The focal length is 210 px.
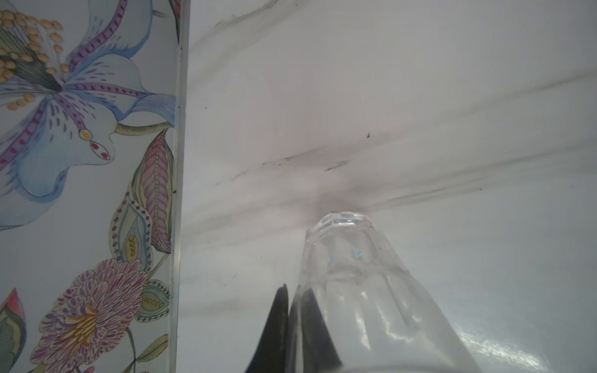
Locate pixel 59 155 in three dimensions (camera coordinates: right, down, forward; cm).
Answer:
(-16.4, -1.7, 14.6)

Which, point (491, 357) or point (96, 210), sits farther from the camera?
point (96, 210)

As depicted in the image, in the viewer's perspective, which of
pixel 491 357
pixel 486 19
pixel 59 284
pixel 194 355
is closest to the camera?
pixel 486 19

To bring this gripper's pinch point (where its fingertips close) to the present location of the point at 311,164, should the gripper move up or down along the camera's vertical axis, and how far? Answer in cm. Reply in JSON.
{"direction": "up", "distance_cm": 6.2}

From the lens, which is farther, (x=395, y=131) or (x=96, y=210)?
(x=96, y=210)

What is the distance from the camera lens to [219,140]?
162 mm

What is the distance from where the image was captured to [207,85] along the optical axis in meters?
0.158

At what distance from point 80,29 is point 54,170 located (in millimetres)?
92

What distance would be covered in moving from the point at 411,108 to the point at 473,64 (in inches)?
1.39

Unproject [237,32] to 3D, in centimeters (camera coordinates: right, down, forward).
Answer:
(-4.0, -9.7, 14.7)

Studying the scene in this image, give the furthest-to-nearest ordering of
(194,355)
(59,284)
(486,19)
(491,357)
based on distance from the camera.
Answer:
(194,355), (59,284), (491,357), (486,19)

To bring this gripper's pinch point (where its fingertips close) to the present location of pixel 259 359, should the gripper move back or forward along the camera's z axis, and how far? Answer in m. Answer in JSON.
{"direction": "back", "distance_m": 0.035}

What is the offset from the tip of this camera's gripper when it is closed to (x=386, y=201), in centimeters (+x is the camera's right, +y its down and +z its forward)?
(6.0, -3.9, 4.2)

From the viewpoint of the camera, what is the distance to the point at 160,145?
0.217m

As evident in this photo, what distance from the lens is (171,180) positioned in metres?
0.235

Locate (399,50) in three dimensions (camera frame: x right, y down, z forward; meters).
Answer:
(0.061, -0.072, 0.123)

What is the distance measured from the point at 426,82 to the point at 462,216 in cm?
7.8

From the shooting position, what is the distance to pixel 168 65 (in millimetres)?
207

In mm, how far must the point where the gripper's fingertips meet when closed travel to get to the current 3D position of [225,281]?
107

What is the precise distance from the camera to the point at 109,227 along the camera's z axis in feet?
0.609

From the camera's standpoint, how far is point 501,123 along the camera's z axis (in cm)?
11.5

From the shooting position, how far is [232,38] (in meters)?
0.148

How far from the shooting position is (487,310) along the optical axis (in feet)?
0.425

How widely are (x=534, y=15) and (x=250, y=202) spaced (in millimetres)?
191

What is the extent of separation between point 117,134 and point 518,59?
27.8cm

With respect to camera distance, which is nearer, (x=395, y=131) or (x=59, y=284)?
(x=395, y=131)

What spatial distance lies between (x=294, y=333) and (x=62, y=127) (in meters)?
0.194
